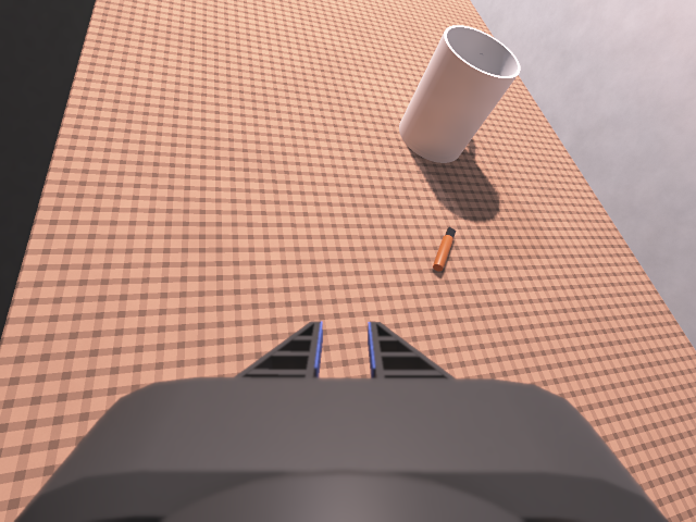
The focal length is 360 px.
Is the surface at <97, 411> further back in the scene than the surface at <687, 457>? nope
Depth of the surface at <168, 158> from the viewer? A rough figure will do. Tell me briefly. The range from the camera to the surface at <168, 158> is 31 centimeters.
Judging by depth only, is the surface at <100, 275> nearer to the viewer than the mug seen at <457, 92>? yep
Range to the plug seen at <444, 249>? A rough figure will do. Tell me briefly. The plug seen at <444, 249> sits 34 centimeters from the camera.
Next, the distance between the mug seen at <457, 92> and the surface at <97, 411>. A rough figure will do. Tell me briefly. As the crow flies, the mug seen at <457, 92> to the surface at <97, 411> is 38 centimeters.
Looking at this photo, what's the depth of the surface at <449, 138>? A rough figure will do. Tell me briefly. Seen from the camera, the surface at <449, 138> lies at a depth of 39 centimeters.
